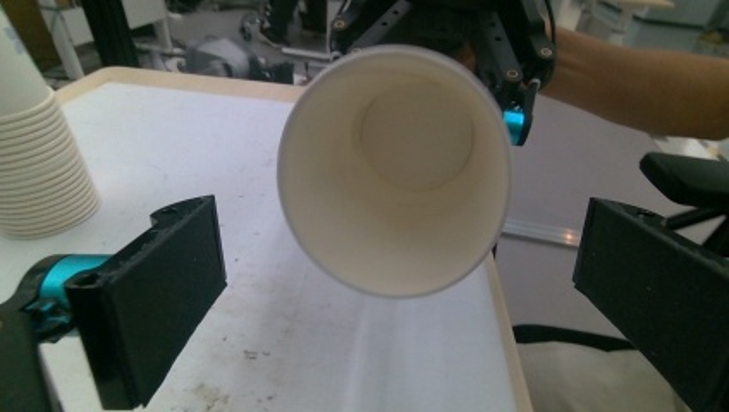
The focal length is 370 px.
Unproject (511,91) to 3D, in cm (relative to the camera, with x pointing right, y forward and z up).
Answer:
(6.9, 17.4, 5.4)

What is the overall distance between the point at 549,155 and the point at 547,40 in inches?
83.65

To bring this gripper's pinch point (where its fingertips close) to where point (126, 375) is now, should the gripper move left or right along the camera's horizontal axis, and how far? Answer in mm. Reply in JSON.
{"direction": "left", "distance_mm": 48}

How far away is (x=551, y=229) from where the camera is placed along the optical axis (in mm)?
1535

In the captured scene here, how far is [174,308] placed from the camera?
0.071 meters

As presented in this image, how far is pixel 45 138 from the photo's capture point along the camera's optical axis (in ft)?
0.866

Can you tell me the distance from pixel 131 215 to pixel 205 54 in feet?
5.963

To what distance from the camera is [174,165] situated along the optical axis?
390 millimetres

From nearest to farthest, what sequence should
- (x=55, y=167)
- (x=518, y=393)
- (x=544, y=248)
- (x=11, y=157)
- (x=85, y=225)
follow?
(x=518, y=393) → (x=11, y=157) → (x=55, y=167) → (x=85, y=225) → (x=544, y=248)

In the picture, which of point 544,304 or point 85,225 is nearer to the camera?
point 85,225

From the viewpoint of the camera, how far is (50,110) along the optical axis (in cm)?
26.6

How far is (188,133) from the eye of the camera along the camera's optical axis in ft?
1.470

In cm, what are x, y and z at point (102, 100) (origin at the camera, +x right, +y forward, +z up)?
(-35.0, 49.4, 14.2)

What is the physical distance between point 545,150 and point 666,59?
6.366ft

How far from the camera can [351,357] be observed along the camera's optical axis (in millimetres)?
238

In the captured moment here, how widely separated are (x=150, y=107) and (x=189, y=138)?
11.0 cm

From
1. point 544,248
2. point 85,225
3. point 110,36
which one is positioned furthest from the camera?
point 544,248

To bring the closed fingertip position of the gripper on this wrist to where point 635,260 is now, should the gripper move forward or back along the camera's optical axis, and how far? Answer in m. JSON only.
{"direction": "back", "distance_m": 0.041}

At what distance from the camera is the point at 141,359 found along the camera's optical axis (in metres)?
0.063

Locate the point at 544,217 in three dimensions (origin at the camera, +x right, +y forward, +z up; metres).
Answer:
(0.770, 1.598, -0.047)

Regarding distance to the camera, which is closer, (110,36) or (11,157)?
(11,157)

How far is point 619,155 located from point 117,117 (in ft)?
8.177

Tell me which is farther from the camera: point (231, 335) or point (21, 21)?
point (21, 21)

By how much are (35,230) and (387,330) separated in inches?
11.04

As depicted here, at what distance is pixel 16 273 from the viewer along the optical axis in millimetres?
261

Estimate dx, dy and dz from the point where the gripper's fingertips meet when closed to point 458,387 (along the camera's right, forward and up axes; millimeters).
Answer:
(48, 115, -104)

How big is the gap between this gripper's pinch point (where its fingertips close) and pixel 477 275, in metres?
0.215
